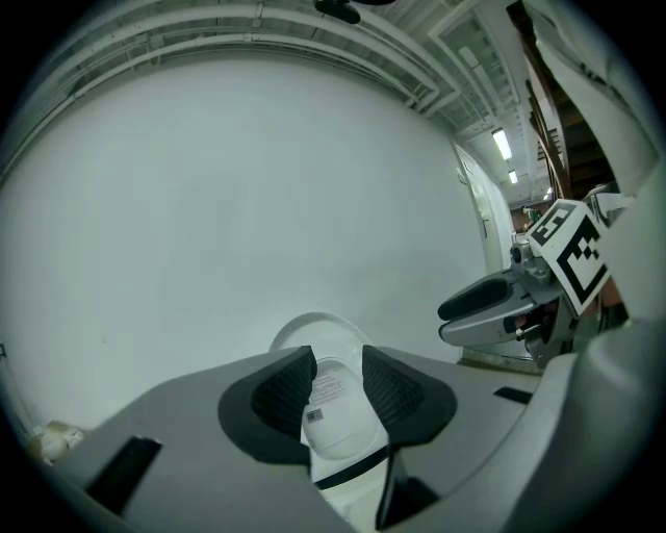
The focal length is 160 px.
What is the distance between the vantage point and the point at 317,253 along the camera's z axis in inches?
21.39

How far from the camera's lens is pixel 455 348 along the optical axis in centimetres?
89.8

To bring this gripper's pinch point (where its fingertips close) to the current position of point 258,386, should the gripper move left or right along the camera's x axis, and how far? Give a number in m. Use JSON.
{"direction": "left", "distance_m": 0.043}

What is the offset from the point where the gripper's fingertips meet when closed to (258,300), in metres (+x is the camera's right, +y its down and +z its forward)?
(-0.241, 0.046, 0.333)

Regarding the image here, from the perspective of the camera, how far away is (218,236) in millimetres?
412

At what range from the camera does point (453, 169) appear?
1.241 meters

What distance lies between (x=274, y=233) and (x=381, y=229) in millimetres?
452

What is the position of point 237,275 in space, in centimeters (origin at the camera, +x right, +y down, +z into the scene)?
(-29.3, 2.3, 42.7)

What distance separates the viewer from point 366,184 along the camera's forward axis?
2.226ft

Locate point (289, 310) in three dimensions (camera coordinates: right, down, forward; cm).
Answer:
(-14.5, 13.6, 47.7)

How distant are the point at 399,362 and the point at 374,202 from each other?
71.5 cm

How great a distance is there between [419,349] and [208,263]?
0.985 meters

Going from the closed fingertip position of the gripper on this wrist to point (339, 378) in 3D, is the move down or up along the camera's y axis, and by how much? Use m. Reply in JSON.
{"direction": "down", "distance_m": 0.292}

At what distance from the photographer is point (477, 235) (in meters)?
1.276

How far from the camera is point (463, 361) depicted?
0.915 meters

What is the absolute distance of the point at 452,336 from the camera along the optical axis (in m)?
0.131

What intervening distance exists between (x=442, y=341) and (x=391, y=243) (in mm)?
719

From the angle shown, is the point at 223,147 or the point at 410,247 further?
the point at 410,247

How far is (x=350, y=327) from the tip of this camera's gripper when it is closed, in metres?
0.388

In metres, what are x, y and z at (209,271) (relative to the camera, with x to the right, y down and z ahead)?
(-0.372, 0.010, 0.393)

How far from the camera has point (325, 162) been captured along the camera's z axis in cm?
59.8

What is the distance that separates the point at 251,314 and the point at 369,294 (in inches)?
17.00

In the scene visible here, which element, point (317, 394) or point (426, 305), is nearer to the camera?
point (317, 394)

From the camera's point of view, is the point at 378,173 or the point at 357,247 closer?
the point at 357,247

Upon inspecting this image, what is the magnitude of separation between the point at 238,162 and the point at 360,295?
26.43 inches

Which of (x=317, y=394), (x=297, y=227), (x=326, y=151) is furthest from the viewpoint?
(x=326, y=151)

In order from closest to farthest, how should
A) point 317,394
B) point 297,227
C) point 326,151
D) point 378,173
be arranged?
point 317,394 < point 297,227 < point 326,151 < point 378,173
